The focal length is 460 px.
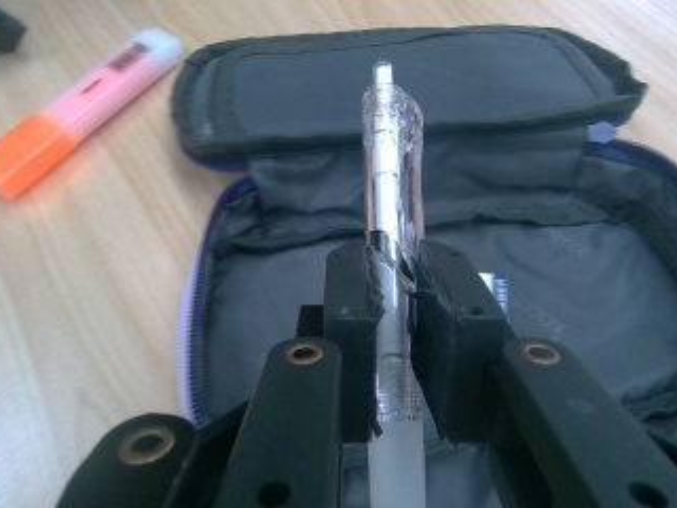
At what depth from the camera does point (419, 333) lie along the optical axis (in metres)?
0.091

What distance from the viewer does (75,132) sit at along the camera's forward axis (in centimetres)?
22.5

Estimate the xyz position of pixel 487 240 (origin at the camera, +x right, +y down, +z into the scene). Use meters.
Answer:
(0.068, -0.006, 0.207)

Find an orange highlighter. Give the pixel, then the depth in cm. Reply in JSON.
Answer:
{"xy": [75, 111], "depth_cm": 22.5}

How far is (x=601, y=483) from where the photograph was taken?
48 millimetres

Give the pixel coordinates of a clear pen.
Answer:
(392, 178)

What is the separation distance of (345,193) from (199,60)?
4.49 inches

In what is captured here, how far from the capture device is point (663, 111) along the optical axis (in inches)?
10.15

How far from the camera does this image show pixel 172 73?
259mm

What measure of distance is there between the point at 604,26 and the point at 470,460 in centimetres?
28.3

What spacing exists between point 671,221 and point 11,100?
1.084 ft

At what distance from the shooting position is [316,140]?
195mm

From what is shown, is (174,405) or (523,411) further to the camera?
(174,405)

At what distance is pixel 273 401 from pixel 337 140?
0.493 feet

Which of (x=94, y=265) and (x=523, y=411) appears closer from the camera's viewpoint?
(x=523, y=411)

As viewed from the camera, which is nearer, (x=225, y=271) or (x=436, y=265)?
(x=436, y=265)

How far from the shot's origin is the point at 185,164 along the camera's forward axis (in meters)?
0.231

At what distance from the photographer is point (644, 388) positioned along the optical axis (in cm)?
17.2

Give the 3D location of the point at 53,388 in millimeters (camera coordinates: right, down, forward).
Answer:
(-111, 53, 182)

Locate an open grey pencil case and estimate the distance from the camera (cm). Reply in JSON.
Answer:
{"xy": [498, 263], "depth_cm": 20.2}
